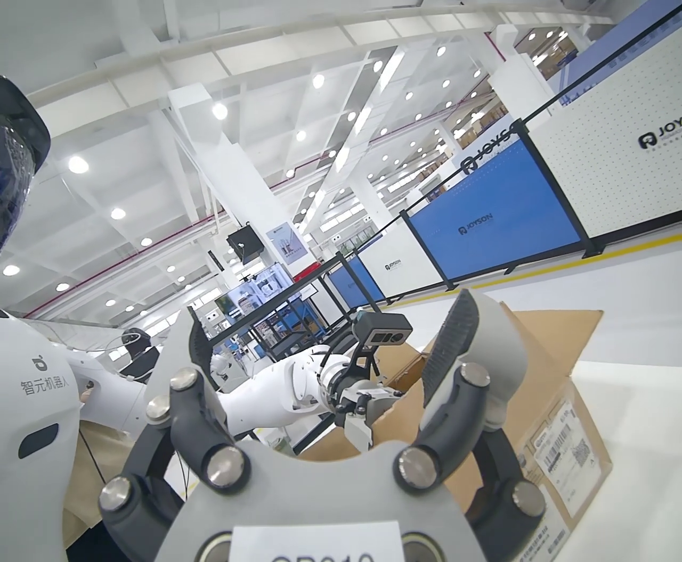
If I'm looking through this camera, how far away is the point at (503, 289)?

237.2 cm

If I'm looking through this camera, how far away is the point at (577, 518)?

28.9 cm

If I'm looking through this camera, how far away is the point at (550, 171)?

183.8 cm

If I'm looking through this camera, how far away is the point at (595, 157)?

158.0 cm

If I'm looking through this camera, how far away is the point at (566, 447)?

29.6 cm

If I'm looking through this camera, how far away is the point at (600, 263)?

174.2 cm

